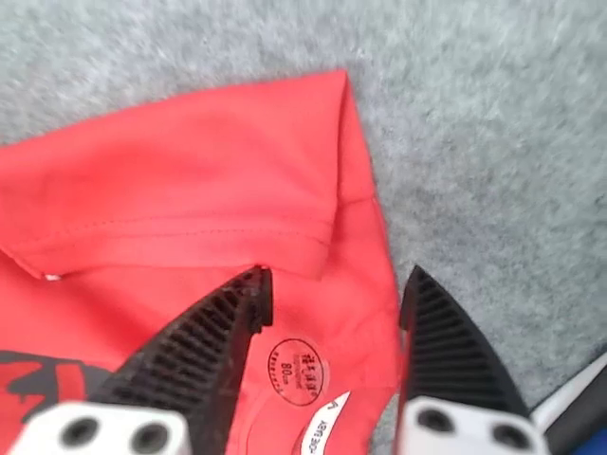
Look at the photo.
Report the depth value at pixel <376, 76>. I need it in cm.
Answer:
12.9 centimetres
Estimate the distance from the camera to pixel <41, 152>. I need it in cm.
Answer:
13.3 centimetres
Which is closest to the camera between pixel <430, 364> and pixel <84, 213>?
Answer:
pixel <430, 364>
depth from camera for pixel <542, 300>
I need it in cm.
Answer:
16.0 centimetres
Camera distance of pixel <517, 196>, in cm?
Answer:
14.4 centimetres
I want to know how far pixel <589, 336> is from the camera. I need it in cm.
Answer:
16.6 centimetres
